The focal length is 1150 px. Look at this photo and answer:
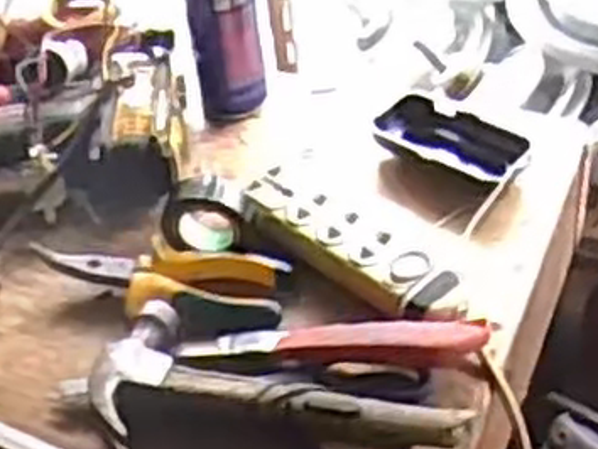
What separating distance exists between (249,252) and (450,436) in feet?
0.609

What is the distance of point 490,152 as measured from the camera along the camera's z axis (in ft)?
2.535

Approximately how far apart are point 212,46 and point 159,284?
0.197 m

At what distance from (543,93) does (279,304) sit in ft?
1.092

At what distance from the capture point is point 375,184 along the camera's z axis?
31.22 inches

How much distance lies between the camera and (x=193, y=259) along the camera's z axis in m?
0.704

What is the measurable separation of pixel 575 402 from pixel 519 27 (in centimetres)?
30.6

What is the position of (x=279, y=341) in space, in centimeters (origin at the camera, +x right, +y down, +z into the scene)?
(-1.1, 6.8, 66.5)

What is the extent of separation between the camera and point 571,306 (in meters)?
0.901

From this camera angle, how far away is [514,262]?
0.702 metres

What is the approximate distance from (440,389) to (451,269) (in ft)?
0.251

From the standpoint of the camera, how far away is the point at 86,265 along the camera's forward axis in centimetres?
71.2

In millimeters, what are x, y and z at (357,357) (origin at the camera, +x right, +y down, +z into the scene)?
(33, 75, 649)

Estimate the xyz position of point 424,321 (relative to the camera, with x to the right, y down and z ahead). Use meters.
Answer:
(0.071, 0.055, 0.642)

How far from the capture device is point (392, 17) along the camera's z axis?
39.34 inches

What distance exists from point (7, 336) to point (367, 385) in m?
0.220

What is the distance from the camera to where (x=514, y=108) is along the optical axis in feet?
2.908

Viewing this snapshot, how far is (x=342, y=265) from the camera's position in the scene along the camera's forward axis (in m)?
0.683
